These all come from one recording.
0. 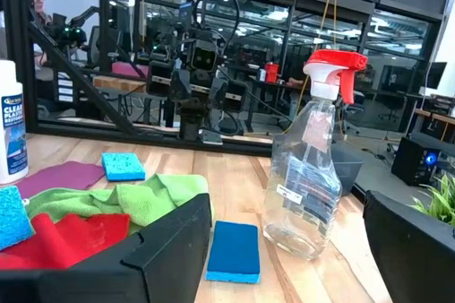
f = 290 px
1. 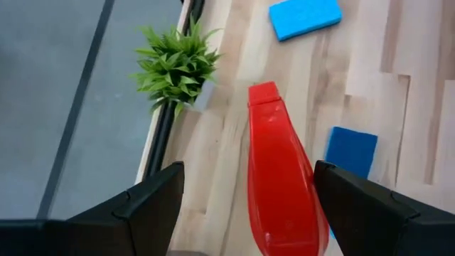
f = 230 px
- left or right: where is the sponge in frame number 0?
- Left.
